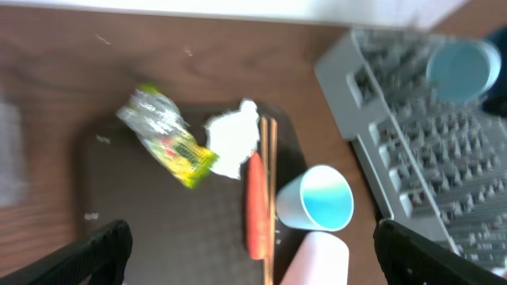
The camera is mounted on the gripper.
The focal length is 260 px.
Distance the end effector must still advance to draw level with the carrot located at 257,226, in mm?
168 mm forward.
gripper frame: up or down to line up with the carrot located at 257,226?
In gripper coordinates, the vertical direction toward the carrot located at 257,226 is down.
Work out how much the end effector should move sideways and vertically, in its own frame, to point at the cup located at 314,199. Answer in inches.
The alignment correction needed for the cup located at 314,199 in the gripper's own frame is 3.1 in to the right and 5.9 in down.
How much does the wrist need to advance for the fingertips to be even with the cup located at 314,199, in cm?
21.0 cm or so.
